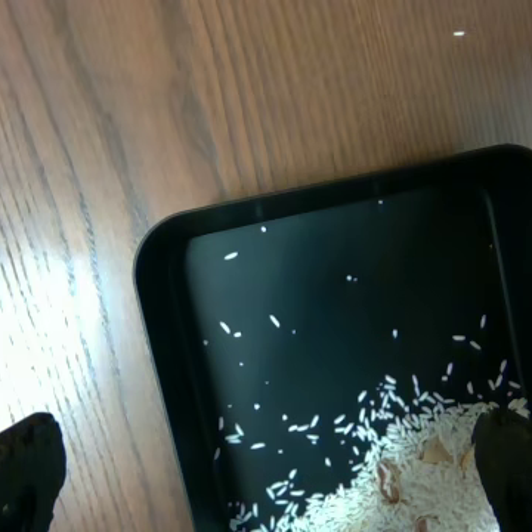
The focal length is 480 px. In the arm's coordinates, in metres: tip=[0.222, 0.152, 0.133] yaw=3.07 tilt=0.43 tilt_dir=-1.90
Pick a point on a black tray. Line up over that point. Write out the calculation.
Black tray: at (445, 234)
Where the gripper would land: (231, 323)
Offset right in the image ≈ 0.107 m
Offset up in the image ≈ 0.045 m
Image right, in the arm's axes = (cos(yaw), sin(yaw)) = (cos(3.07), sin(3.07)) = (-0.997, 0.072)
Image up, in the arm's axes = (-sin(yaw), cos(yaw)) = (-0.072, -0.997)
Move = offset right × image right + offset up × image up = 0.107 × (-0.997, 0.072) + 0.045 × (-0.072, -0.997) = (-0.110, -0.037) m
Target = tip + move = (0.222, 0.152) + (-0.110, -0.037) = (0.112, 0.115) m
Distance to move = √((-0.110)² + (-0.037)²) = 0.116 m
Lined up already (within 0.02 m)? 0.116 ≥ 0.02, so no
